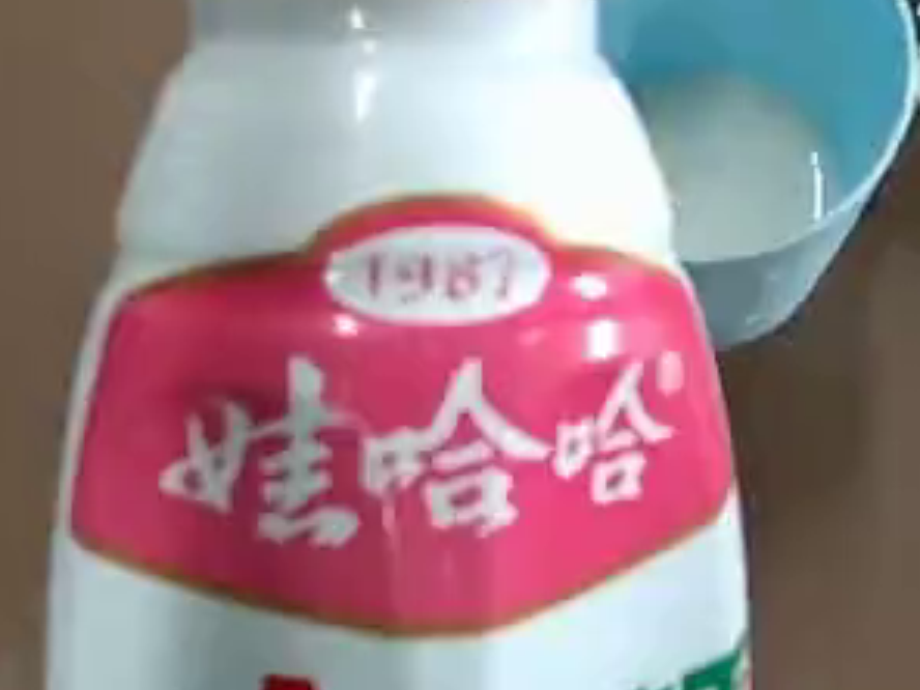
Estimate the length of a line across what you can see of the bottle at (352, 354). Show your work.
True span ≈ 4.9 cm
Endpoints: (82, 354), (710, 354)
Apparent span = 710 − 82 = 628 px
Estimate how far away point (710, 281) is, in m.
0.220
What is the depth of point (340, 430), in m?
0.082
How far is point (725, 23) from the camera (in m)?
0.249
